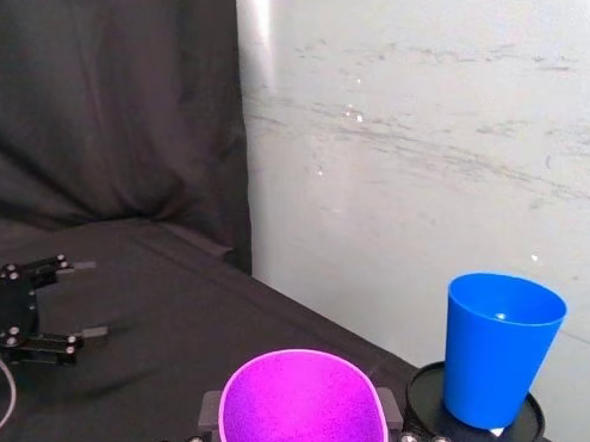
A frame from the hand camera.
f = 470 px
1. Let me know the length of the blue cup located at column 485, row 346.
9.4 cm
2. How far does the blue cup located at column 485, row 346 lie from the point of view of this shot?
25.8 cm
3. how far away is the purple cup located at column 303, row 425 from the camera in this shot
16.9 cm
